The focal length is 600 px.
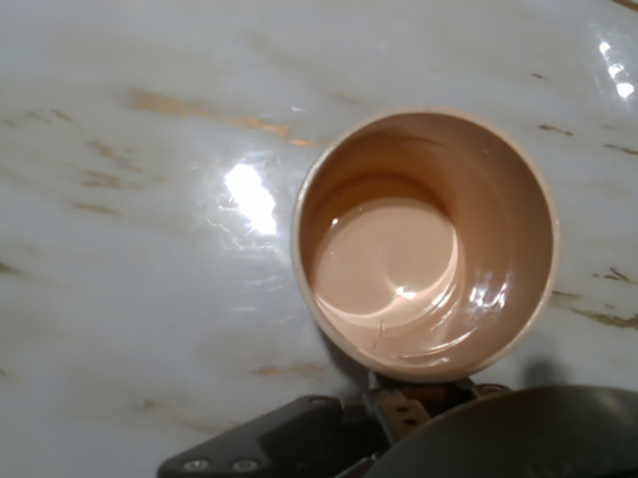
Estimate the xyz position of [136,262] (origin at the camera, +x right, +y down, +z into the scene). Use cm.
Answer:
(-11.3, 1.4, 37.2)

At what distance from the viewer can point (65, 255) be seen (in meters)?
0.372

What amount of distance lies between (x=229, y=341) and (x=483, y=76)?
233 millimetres

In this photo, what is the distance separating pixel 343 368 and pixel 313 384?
0.070ft

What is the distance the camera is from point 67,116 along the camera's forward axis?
1.239 ft

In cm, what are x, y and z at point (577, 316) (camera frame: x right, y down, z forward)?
(16.2, 4.9, 38.0)

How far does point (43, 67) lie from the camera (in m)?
0.379

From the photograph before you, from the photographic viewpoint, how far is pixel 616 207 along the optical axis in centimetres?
38.5

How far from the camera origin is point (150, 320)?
37.0cm

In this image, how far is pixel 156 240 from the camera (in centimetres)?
37.4

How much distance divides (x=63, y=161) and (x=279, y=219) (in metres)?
0.140

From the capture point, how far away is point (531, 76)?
1.277 feet

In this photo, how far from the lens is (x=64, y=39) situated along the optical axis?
0.381 metres

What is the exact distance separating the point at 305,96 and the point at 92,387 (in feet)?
0.732

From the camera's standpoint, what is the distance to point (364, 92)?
1.261 ft

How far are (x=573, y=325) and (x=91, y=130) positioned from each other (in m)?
0.326

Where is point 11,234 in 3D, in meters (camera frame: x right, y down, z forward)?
(-0.190, -0.003, 0.372)

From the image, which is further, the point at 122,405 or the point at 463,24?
the point at 463,24
